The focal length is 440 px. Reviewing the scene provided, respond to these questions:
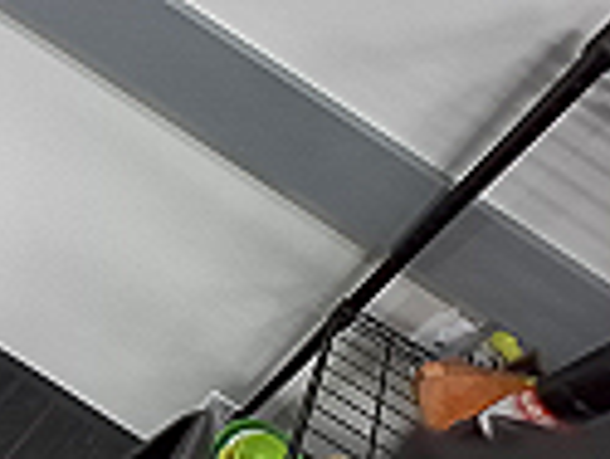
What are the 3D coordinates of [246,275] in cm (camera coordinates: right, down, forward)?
(-9.9, 7.8, 72.7)

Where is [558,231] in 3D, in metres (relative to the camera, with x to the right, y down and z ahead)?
(0.297, 0.003, 0.541)

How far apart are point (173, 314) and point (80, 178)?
31.2cm

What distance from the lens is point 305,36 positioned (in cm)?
48.2

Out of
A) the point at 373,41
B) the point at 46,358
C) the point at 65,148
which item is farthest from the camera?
the point at 46,358

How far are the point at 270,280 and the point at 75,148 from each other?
377 mm

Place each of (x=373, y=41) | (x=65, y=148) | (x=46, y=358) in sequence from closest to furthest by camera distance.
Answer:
(x=373, y=41) < (x=65, y=148) < (x=46, y=358)

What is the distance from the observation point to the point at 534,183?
1.693 feet

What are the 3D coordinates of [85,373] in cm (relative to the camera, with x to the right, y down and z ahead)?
(-56.9, 37.3, 107.6)

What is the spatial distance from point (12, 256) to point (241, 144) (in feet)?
2.14

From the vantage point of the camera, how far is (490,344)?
1.997 feet

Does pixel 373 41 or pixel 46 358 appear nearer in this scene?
pixel 373 41

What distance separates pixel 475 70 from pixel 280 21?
210 mm

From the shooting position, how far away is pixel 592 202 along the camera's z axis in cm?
51.6

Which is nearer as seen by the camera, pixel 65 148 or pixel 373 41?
pixel 373 41

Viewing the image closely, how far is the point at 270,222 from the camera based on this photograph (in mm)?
650

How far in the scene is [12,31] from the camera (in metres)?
0.58

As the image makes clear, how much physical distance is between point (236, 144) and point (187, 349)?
1.698 feet

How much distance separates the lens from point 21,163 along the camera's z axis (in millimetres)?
717

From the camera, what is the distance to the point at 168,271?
2.530ft

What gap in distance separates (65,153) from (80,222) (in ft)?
0.45

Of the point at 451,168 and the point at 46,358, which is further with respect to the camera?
the point at 46,358

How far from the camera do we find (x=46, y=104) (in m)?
0.63
